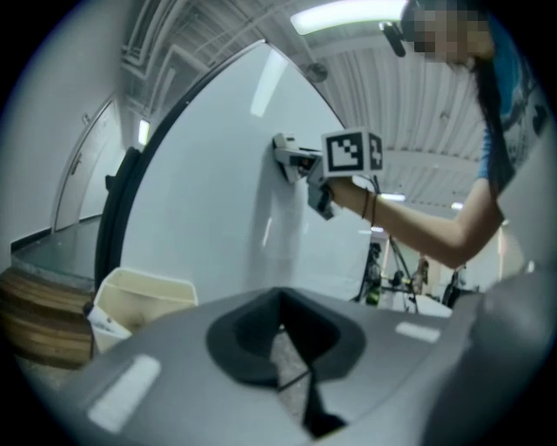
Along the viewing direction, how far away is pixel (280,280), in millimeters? 313
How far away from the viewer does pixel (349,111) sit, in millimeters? 1346
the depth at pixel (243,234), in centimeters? 24.7
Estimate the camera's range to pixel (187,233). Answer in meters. 0.182
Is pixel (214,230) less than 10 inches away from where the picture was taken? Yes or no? Yes
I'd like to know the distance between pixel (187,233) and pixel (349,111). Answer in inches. 86.8
